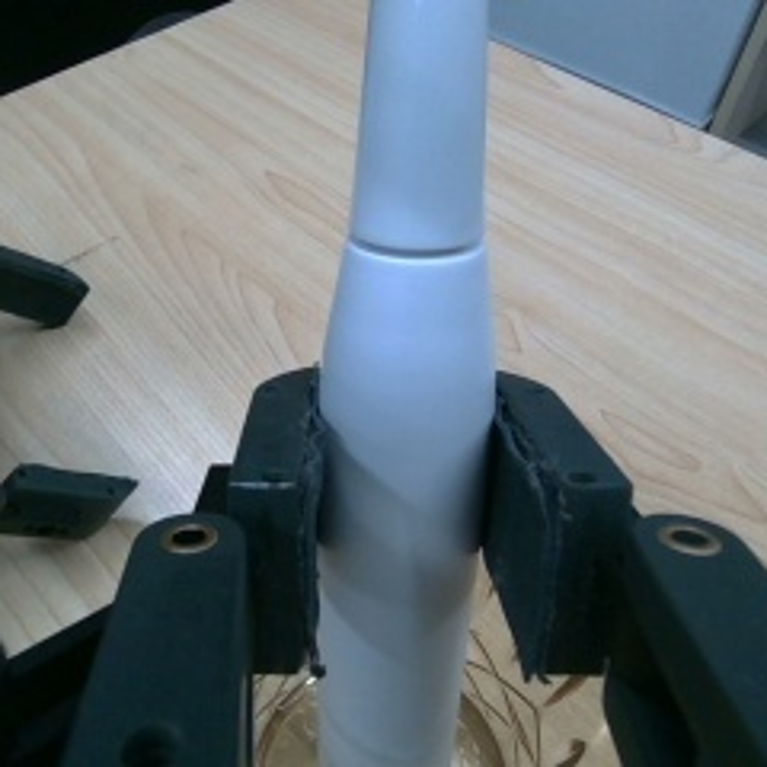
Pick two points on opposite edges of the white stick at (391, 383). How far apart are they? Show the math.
True span ~ 2.2 cm
Edge pixels: (321, 383), (493, 383)
Apparent span = 493 - 321 = 172 px
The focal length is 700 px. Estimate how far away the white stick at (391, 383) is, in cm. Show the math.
Depth = focal length * true span / apparent span = 700 * 2.2 / 172 = 9.0 cm
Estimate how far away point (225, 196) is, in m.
0.328
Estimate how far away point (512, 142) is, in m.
0.351
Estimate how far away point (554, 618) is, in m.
0.077
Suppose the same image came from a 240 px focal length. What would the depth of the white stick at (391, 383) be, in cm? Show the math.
Depth = focal length * true span / apparent span = 240 * 2.2 / 172 = 3.1 cm
